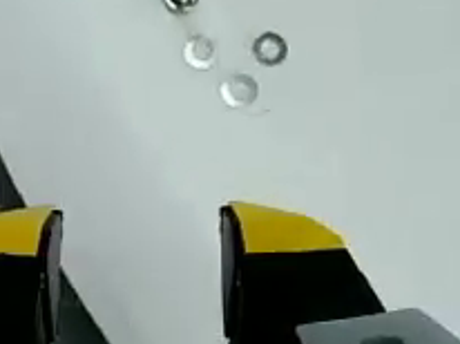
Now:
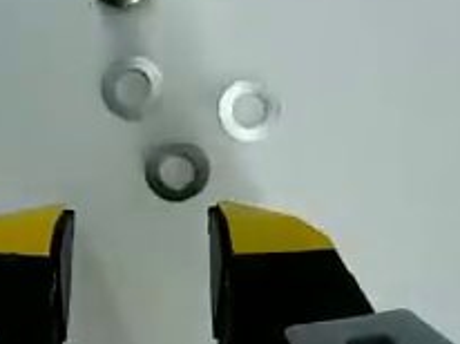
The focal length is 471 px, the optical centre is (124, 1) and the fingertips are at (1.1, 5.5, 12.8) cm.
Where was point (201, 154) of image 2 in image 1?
[251, 79]
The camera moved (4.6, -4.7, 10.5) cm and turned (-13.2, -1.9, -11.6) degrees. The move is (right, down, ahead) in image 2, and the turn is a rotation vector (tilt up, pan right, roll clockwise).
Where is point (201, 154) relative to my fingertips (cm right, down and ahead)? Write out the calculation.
In image 1: (251, 79)
Lens distortion: small
With the camera's turn undone = (251, 79) rotated by (13.2, 1.9, 11.6) degrees = (258, -4)
Shift in y = -4 - 154 = -158 px
Pixels from centre = -4 - 1 = -5 px
Depth = (focal length * move down - pixels from centre * move ahead) / shift = (471 * (-4.7) - (-5) * 10.5) / (-158) = (-2213.7 - (-52.5)) / (-158) = -2161.2 / (-158) = 13.7 cm
Right of the camera: about 2.3 cm
Down from the camera: about 4.7 cm
From the fingertips = (right, down, depth) - fingertips = (2.3, 4.7, 13.7) - (1.1, 5.5, 12.8) = (1.2, -0.8, 0.9) cm
Between the fingers? maybe
